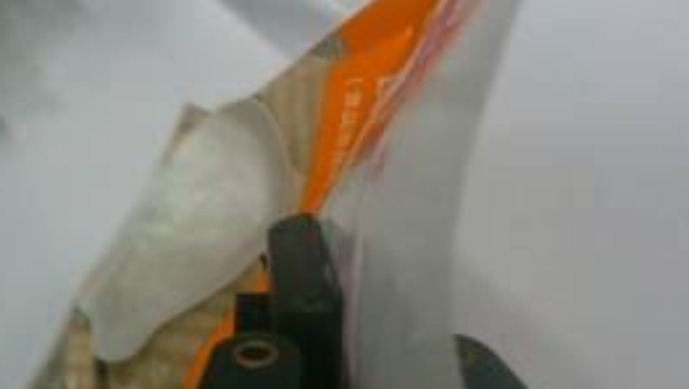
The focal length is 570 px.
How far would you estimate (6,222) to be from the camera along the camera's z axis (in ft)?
0.76

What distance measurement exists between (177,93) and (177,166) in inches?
1.77

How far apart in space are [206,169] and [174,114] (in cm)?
4.1

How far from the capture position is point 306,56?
0.816 feet

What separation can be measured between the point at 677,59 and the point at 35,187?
0.26 meters

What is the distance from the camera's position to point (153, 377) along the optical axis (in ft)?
0.61

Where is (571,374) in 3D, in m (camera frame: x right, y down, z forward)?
(0.064, 0.051, 0.169)

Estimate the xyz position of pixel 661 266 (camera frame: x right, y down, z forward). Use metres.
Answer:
(0.093, 0.022, 0.182)

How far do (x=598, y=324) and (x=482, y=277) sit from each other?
0.114 ft

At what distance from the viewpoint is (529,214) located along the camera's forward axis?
19.8 centimetres

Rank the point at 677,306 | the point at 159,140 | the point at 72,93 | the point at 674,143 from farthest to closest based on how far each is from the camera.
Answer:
the point at 72,93
the point at 159,140
the point at 674,143
the point at 677,306

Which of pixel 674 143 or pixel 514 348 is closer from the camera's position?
pixel 514 348

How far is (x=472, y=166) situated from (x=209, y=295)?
10.4 cm

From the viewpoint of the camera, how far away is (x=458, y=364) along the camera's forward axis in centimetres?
7.1

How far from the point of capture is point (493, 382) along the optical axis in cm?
6.8

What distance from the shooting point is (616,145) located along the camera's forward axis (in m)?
0.21

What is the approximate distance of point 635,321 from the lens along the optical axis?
17.4cm

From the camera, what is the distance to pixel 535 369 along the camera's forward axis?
0.561ft

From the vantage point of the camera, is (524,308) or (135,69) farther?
(135,69)

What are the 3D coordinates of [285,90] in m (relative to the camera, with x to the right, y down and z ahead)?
(-0.025, -0.043, 0.240)

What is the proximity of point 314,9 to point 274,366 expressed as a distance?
0.754 feet

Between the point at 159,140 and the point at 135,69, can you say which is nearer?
the point at 159,140

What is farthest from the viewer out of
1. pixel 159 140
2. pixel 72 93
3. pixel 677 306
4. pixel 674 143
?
pixel 72 93
